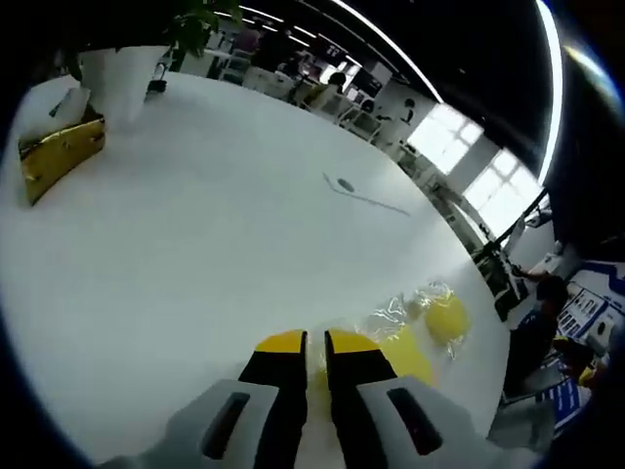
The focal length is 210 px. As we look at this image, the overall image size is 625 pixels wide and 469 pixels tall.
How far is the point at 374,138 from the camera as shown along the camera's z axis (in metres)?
3.264

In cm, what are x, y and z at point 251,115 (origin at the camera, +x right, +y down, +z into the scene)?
(-16.1, -29.3, 43.2)

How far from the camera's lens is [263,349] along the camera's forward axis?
0.081m

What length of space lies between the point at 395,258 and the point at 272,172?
0.792 ft

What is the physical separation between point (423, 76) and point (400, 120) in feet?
7.014

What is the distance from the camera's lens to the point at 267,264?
0.187m

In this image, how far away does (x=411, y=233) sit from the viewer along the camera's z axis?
0.454 metres

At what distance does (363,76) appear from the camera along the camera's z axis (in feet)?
8.882

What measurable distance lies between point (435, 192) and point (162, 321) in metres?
5.188

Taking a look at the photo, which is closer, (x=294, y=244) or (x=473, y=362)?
(x=294, y=244)

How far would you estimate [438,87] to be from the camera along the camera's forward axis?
3.379 m

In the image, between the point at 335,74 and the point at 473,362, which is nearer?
the point at 473,362

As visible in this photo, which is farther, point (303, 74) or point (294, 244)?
point (303, 74)

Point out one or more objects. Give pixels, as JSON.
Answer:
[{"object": "gold tissue box", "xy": [58, 154]}]

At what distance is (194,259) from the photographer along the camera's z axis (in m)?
0.148

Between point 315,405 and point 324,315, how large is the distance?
3.37 inches

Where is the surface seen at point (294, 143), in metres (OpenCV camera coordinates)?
(-0.050, -0.206, 0.433)

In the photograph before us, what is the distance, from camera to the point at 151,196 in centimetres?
15.5
